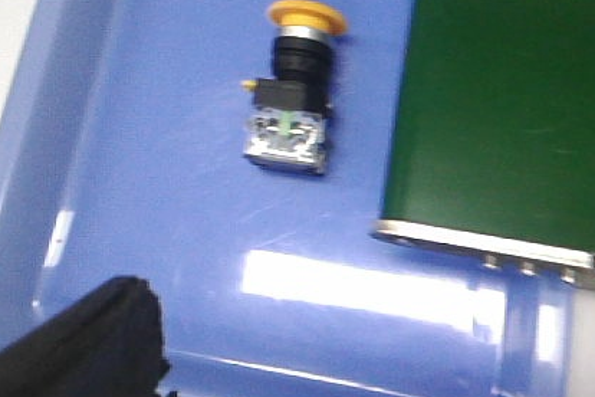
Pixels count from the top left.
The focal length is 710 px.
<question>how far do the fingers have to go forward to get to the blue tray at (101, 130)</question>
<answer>About 9.3 inches.</answer>
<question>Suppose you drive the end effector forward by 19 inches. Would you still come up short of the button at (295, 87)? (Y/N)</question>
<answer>N.</answer>
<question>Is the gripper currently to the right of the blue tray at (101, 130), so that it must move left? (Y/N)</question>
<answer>Y.</answer>
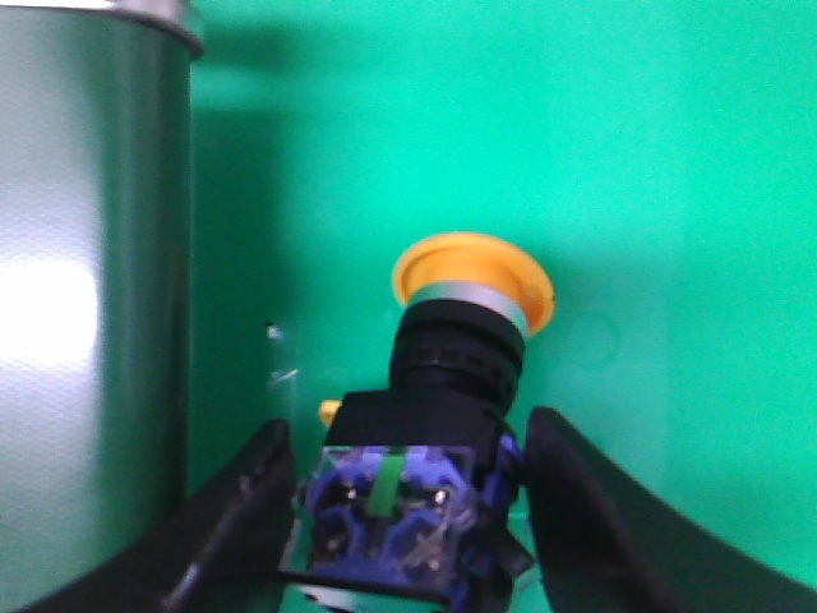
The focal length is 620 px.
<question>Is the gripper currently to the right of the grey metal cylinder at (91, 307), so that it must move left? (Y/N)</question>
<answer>Y.</answer>
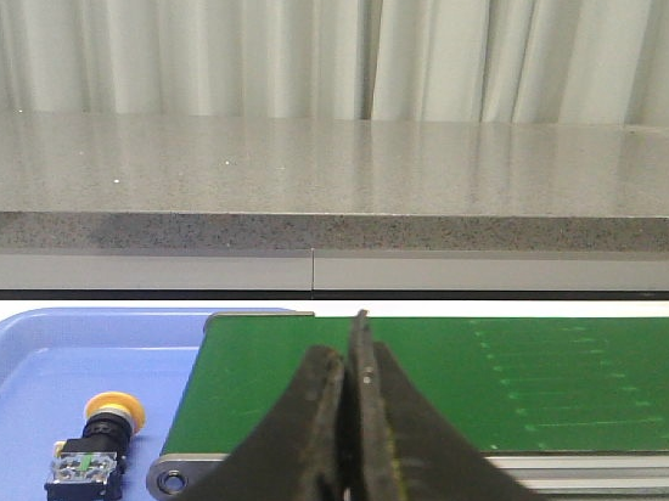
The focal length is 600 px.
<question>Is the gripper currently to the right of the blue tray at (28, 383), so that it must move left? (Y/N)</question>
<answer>Y.</answer>
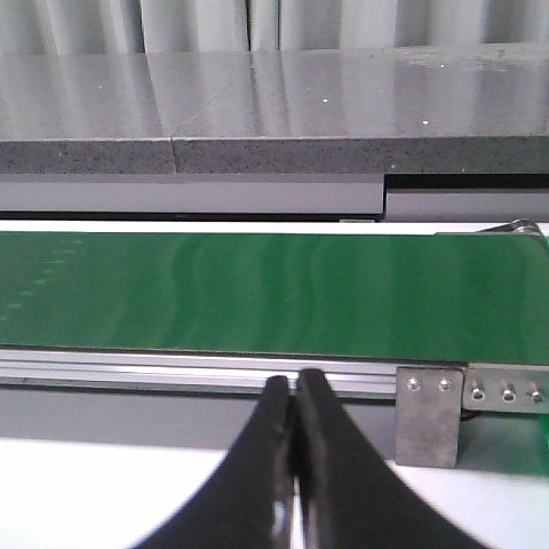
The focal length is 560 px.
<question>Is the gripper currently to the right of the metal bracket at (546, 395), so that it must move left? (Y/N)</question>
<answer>N.</answer>
